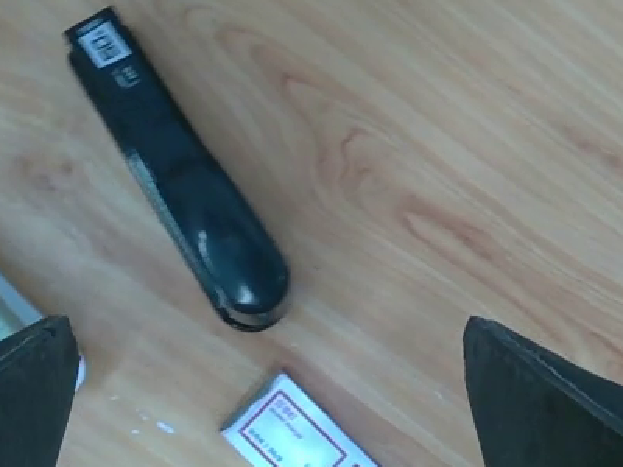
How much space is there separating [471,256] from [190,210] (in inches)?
5.79

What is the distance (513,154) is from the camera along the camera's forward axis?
13.07 inches

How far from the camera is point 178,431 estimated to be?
297 mm

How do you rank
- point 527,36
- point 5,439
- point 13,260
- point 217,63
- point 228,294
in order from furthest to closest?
point 527,36 > point 217,63 > point 13,260 > point 228,294 > point 5,439

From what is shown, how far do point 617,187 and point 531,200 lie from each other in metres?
0.045

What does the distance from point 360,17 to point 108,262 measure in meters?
0.166

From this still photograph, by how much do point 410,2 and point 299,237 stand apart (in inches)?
4.99

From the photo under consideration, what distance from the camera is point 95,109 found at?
0.282 metres

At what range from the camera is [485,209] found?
328 mm

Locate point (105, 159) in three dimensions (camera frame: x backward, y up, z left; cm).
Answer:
(-30.1, 3.4, 9.4)

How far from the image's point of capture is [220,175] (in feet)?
0.815

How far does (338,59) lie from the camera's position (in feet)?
1.055

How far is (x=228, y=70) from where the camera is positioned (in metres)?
0.313

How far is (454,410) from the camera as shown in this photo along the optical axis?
0.318 m

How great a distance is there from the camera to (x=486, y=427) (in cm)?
13.3

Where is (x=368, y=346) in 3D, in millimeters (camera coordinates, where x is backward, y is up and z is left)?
(-314, -53, -26)

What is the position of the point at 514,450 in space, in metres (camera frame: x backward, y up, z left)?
(-0.117, -0.038, -0.035)

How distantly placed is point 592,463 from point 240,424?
220mm

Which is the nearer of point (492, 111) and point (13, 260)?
point (13, 260)

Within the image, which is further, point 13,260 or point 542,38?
point 542,38

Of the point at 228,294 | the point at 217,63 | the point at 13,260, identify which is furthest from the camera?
the point at 217,63

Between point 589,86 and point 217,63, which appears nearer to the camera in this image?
point 217,63

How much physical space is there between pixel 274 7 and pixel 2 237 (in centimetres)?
16.5
